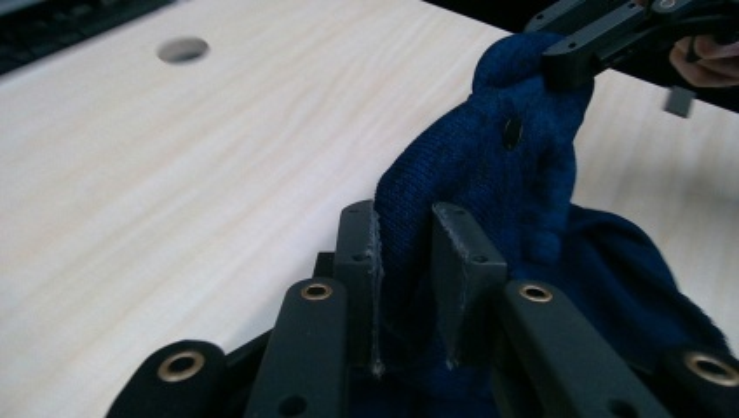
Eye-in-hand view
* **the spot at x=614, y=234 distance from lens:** 25 cm.
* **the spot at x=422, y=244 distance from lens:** 10 cm.
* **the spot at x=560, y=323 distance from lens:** 6 cm.
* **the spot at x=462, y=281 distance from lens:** 7 cm.
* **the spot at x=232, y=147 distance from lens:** 30 cm.
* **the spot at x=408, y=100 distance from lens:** 35 cm.
